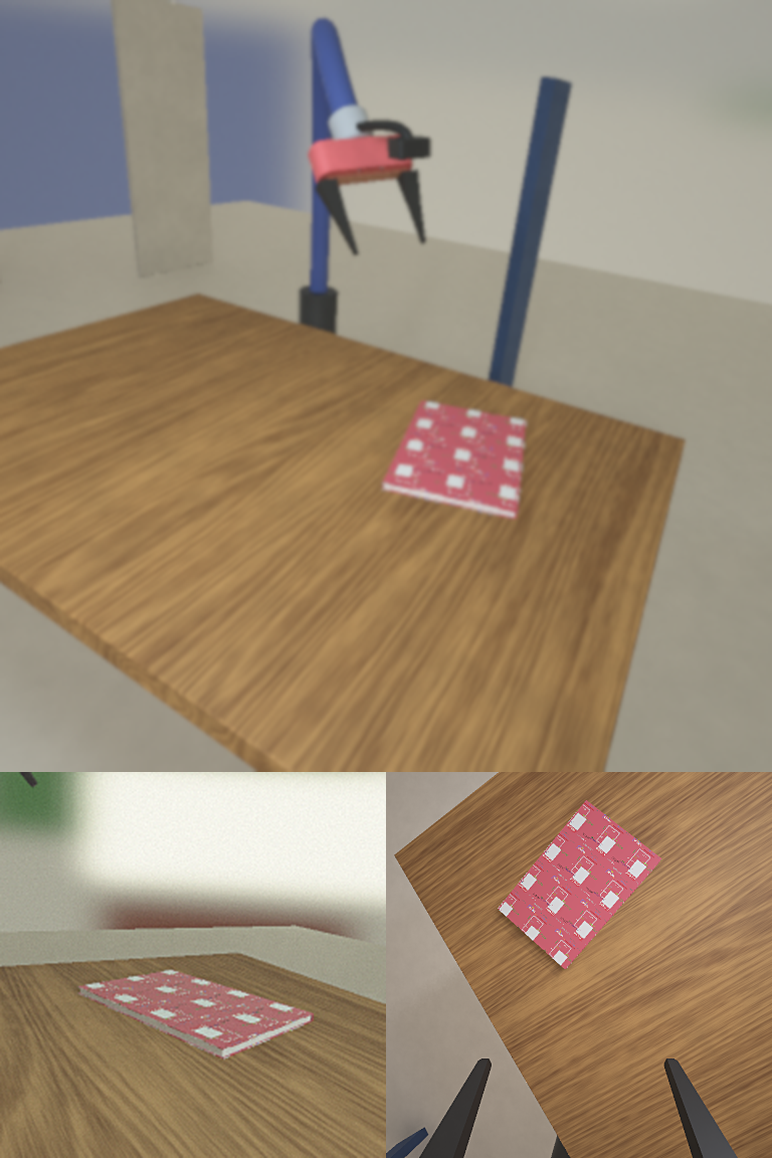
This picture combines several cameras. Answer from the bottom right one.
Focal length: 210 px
Operator: Tell me how far into the scene the book sits, measured from the camera. No need to be exact.
Robot: 14 inches
